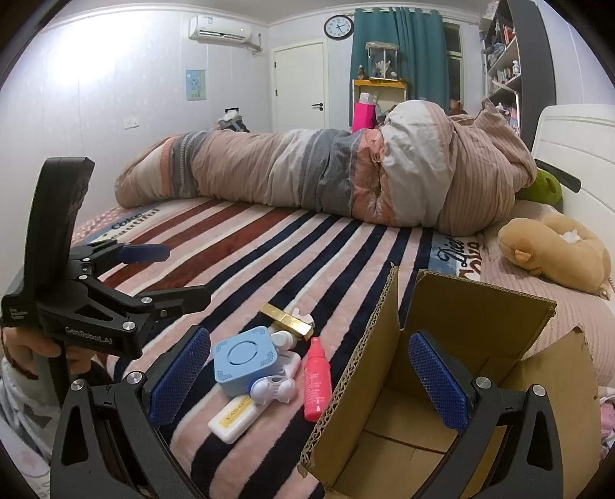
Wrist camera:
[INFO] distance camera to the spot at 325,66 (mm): 2369
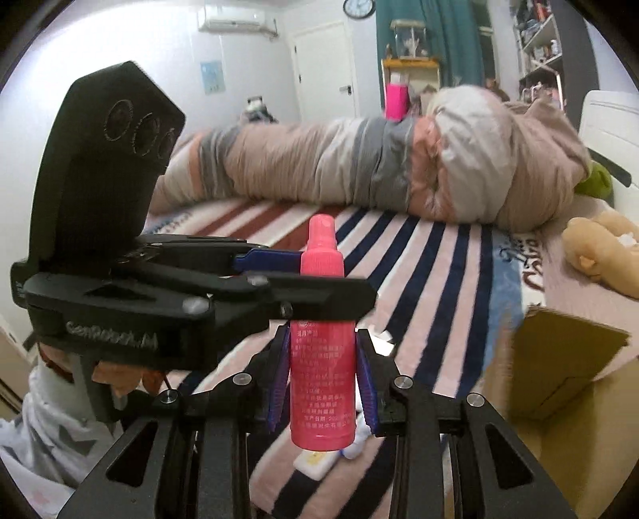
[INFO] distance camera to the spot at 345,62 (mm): 2253
